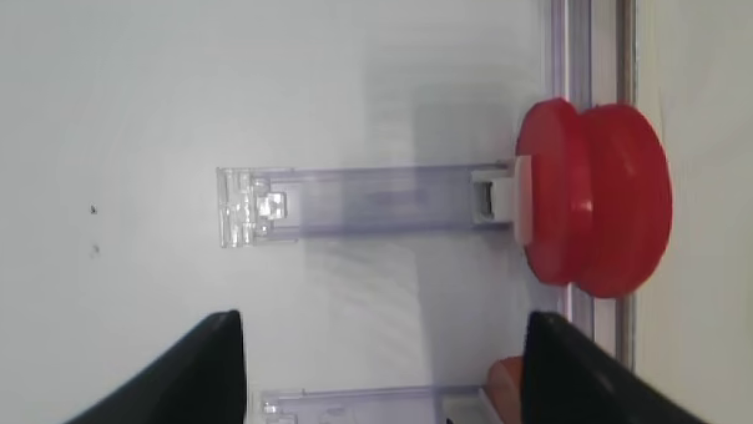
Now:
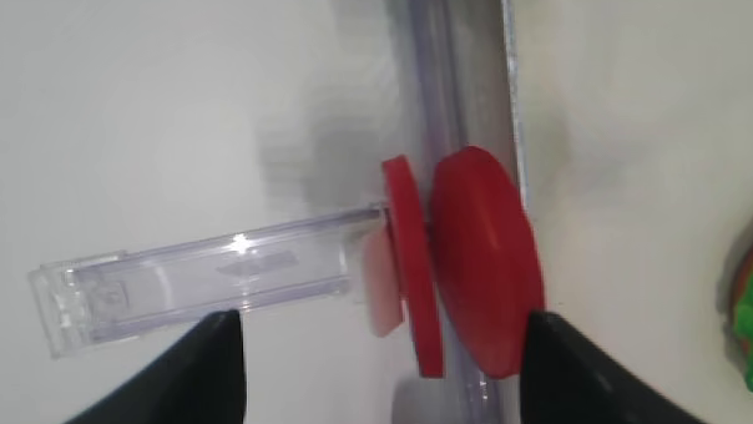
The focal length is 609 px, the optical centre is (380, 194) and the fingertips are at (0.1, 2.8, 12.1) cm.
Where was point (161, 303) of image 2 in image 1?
[311, 218]
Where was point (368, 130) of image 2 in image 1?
[503, 101]
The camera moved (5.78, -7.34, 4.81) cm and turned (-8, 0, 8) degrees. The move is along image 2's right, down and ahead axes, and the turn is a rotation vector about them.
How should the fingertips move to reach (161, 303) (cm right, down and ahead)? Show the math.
In image 1: (311, 218)
Lens distortion: small
With the camera's turn undone = (311, 218) rotated by (8, 0, -8) degrees = (309, 142)
Shift in y = 142 - 303 = -161 px
Pixels from centre = 142 - 194 = -52 px
Depth = (focal length * move down - pixels from centre * move ahead) / shift = (609 * (-7.34) - (-52) * 4.81) / (-161) = (-4470.06 - (-250.12)) / (-161) = -4219.94 / (-161) = 26.2 cm
Right of the camera = (x - centre x) * depth / focal length = (161 - 380) * 26.2 / 609 = -9.4 cm
Down from the camera = (y - centre y) * depth / focal length = (303 - 194) * 26.2 / 609 = 4.7 cm
Offset = (right, down, depth) - fingertips = (-9.4, 4.7, 26.2) - (0.1, 2.8, 12.1) = (-9.5, 1.9, 14.1) cm
Would the fingertips close on that exact spot? no
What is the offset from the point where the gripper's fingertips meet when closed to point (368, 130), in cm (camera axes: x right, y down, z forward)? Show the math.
In image 1: (503, 101)
Lens distortion: small
With the camera's turn undone = (503, 101) rotated by (8, 0, -8) degrees = (486, -5)
Shift in y = -5 - 130 = -135 px
Pixels from centre = -5 - 194 = -199 px
Depth = (focal length * move down - pixels from centre * move ahead) / shift = (609 * (-7.34) - (-199) * 4.81) / (-135) = (-4470.06 - (-957.19)) / (-135) = -3512.87 / (-135) = 26.0 cm
Right of the camera = (x - centre x) * depth / focal length = (368 - 380) * 26.0 / 609 = -0.5 cm
Down from the camera = (y - centre y) * depth / focal length = (130 - 194) * 26.0 / 609 = -2.7 cm
Offset = (right, down, depth) - fingertips = (-0.5, -2.7, 26.0) - (0.1, 2.8, 12.1) = (-0.6, -5.5, 13.9) cm
Would the fingertips close on that exact spot? no
